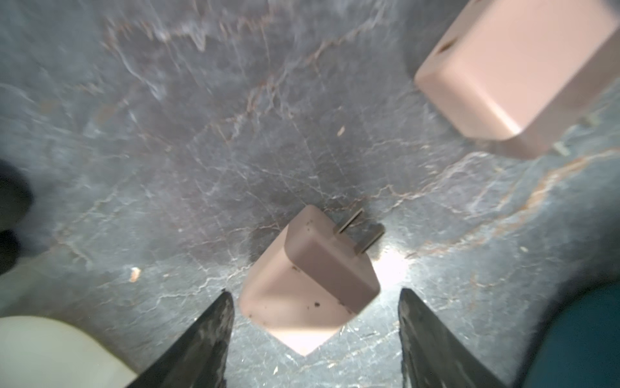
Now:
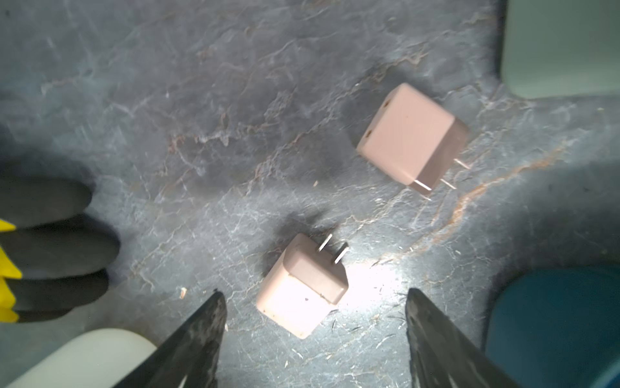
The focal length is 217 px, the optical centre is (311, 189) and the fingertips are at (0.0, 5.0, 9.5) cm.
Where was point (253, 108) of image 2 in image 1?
out of view
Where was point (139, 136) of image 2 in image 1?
[49, 16]
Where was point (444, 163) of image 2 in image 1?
[572, 110]
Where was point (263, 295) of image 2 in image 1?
[253, 286]
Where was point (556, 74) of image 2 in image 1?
out of view
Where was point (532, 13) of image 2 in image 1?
out of view
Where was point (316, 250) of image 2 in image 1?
[334, 232]
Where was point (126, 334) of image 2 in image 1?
[58, 324]
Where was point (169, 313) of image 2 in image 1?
[116, 300]
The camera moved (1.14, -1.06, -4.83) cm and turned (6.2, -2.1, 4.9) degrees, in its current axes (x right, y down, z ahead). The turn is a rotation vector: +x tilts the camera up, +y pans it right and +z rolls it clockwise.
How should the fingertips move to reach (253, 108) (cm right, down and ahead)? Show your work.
Same point in image 1: out of view, so can't triangulate
Estimated depth ≈ 13.2 cm
Right of the camera ≈ -3.6 cm
Down from the camera ≈ -4.6 cm
From the fingertips = (right, down, depth) − fingertips = (-3.6, -4.6, 13.2) − (0.0, 5.0, 9.5) = (-3.6, -9.6, 3.7) cm
Is that point where the fingertips would close? no
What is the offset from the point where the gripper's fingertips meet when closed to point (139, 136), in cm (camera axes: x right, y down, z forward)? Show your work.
Same point in image 1: (49, 16)
Lens distortion: small
Without the rotation = (49, 16) rotated by (-6.2, 2.1, -4.9) degrees = (73, 77)
Parallax in x = 73 − 139 = -66 px
Pixels from centre = 73 − 311 = -238 px
Depth = (focal length × move right − pixels from centre × move ahead) ÷ parallax = (217 × 1.14 − (-238) × (-4.83)) ÷ (-66) = (247.38 − 1149.54) ÷ (-66) = -902.16 ÷ (-66) = 13.7 cm
Right of the camera ≈ -10.9 cm
Down from the camera ≈ -3.1 cm
From the fingertips = (right, down, depth) − fingertips = (-10.9, -3.1, 13.7) − (0.0, 5.0, 9.5) = (-10.9, -8.1, 4.2) cm
Is that point where the fingertips would close? no
